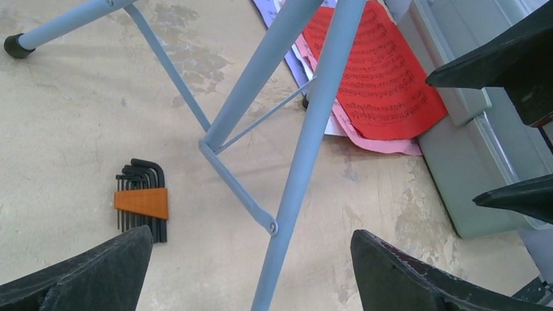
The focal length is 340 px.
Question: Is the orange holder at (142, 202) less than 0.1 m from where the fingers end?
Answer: no

